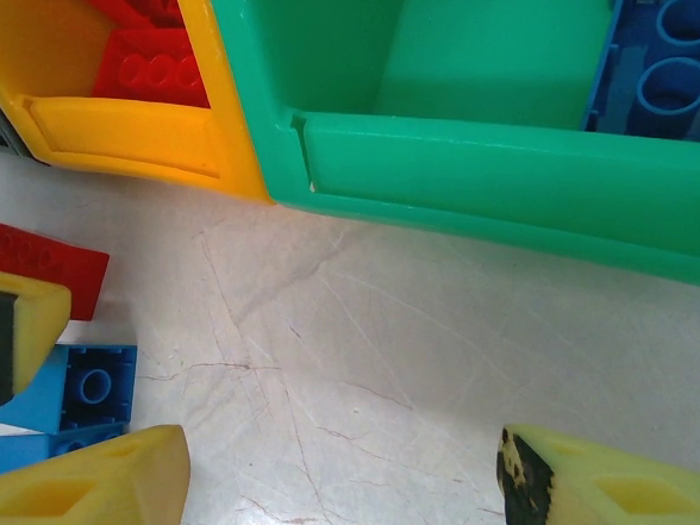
**Which is the more distant of the green container at 495,176 and the spot at pixel 24,66?**
The spot at pixel 24,66

**Check: the spot at pixel 45,379 nearer than 80mm to camera? (Y/N)**
N

**What's the distance to the spot at pixel 570,58 from the camera position?**
135mm

**the depth at the spot at pixel 142,130?**
148mm

**Estimate the true distance between the green container at 495,176 and the spot at pixel 247,4.**
64mm

**Please tell me the depth of the spot at pixel 218,55 as seen from the camera.**
109mm

**please estimate depth for the spot at pixel 247,4**
98mm

**Say the depth of the spot at pixel 558,243.**
102mm

